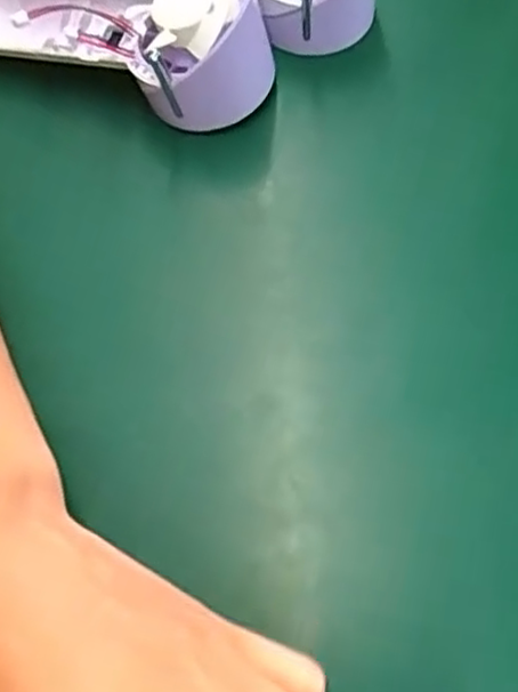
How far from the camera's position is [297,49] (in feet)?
1.173

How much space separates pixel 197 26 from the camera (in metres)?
0.303

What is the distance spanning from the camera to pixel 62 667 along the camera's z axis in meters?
0.191

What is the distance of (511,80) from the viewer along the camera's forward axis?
1.157ft

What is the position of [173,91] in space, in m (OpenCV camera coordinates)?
(-0.037, -0.111, 0.320)

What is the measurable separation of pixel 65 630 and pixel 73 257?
22.9 centimetres

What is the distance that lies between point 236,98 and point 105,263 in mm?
114

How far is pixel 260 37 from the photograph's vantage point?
327 mm

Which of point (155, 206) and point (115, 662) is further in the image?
point (155, 206)

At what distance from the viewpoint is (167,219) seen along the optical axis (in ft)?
1.199

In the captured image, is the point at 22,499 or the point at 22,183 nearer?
the point at 22,499

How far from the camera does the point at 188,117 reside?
33.4cm

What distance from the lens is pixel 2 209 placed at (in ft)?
1.254

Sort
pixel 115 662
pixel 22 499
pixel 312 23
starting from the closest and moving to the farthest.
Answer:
pixel 115 662 < pixel 22 499 < pixel 312 23

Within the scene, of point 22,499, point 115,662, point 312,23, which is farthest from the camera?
point 312,23

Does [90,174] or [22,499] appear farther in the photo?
[90,174]

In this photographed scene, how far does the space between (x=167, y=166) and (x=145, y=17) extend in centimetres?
6.6

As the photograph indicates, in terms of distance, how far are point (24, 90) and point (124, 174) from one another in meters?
0.068

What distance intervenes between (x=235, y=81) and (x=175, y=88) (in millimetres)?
27

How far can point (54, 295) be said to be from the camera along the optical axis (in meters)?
0.407

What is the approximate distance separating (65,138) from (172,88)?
0.229 feet

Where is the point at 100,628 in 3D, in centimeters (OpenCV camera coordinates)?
(-4.0, 7.2, 20.3)

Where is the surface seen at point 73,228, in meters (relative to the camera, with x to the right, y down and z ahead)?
(-0.092, -0.059, 0.379)
